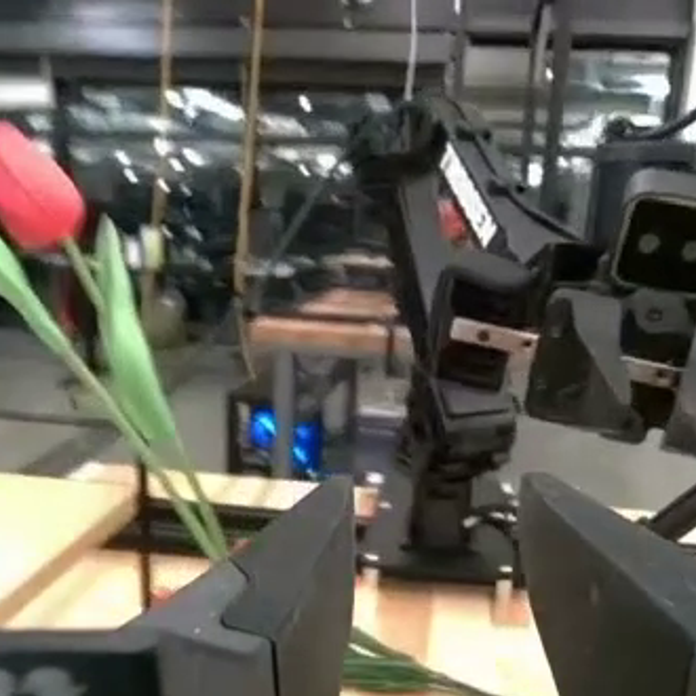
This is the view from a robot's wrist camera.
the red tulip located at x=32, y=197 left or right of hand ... left
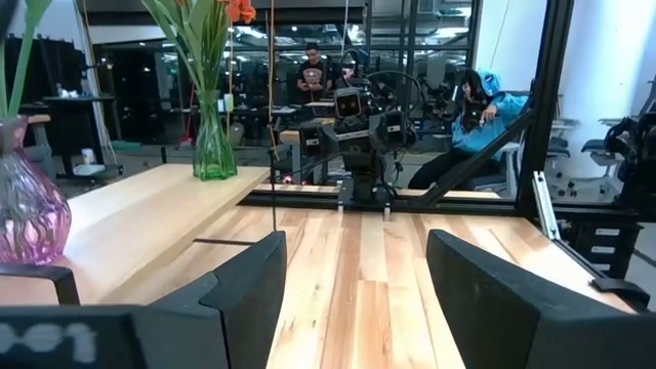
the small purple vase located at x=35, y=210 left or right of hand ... left
